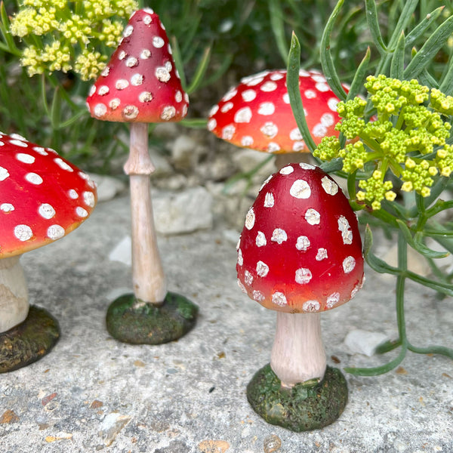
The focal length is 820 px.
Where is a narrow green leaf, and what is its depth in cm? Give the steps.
Location: (297, 90)
Opposite edges: (292, 35), (310, 151)
Span in pixels = √((310 - 292)² + (151 - 35)²) = 117 px
Actual span ≈ 4.2 cm
Depth = focal length · actual span / span in pixels = 820 · 4.2 / 117 = 29.4 cm
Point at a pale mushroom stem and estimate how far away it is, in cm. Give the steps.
Location: (143, 222)
Opposite edges: (136, 124), (149, 302)
Span in pixels = √((149 - 136)² + (302 - 124)²) = 178 px
Actual span ≈ 7.7 cm
Depth = focal length · actual span / span in pixels = 820 · 7.7 / 178 = 35.5 cm
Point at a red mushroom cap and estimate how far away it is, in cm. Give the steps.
Location: (300, 243)
Opposite edges: (300, 311), (303, 163)
Span in pixels = √((303 - 300)² + (311 - 163)²) = 148 px
Actual span ≈ 5.0 cm
Depth = focal length · actual span / span in pixels = 820 · 5.0 / 148 = 27.7 cm
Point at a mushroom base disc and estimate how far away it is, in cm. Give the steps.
Location: (298, 400)
Opposite edges: (247, 398), (346, 402)
Span in pixels = √((346 - 247)² + (402 - 398)²) = 99 px
Actual span ≈ 3.8 cm
Depth = focal length · actual span / span in pixels = 820 · 3.8 / 99 = 31.5 cm
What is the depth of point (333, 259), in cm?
27.7
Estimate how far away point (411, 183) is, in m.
0.260
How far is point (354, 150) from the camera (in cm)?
26.6
